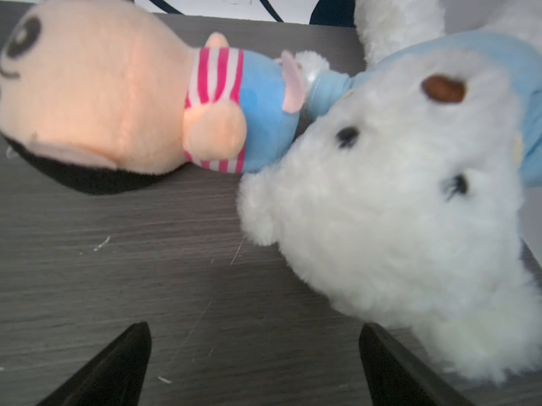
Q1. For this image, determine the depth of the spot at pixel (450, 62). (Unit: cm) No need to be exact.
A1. It's 10 cm away.

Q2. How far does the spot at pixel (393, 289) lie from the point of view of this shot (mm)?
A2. The spot at pixel (393, 289) sits about 99 mm away.

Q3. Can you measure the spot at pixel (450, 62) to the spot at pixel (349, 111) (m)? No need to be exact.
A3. My estimate is 0.04 m.

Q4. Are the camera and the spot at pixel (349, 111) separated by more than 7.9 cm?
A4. yes

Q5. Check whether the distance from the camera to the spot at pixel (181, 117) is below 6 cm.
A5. no

